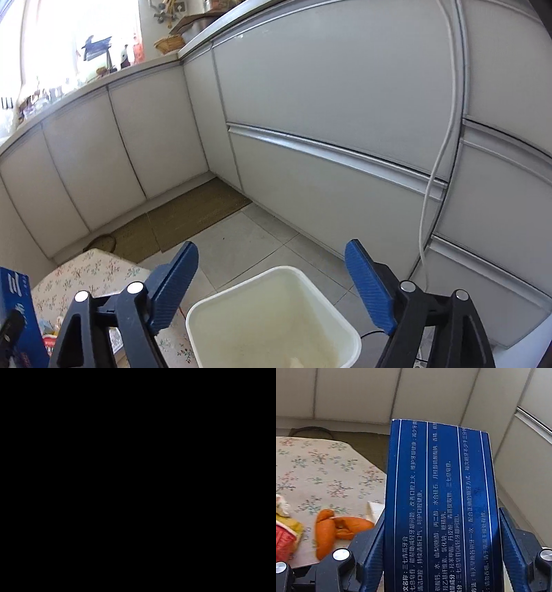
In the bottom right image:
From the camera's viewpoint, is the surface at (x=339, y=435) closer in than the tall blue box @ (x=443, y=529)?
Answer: No.
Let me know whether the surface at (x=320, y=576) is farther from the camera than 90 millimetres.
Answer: No.
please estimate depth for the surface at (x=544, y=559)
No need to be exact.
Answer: Maybe 69 millimetres.
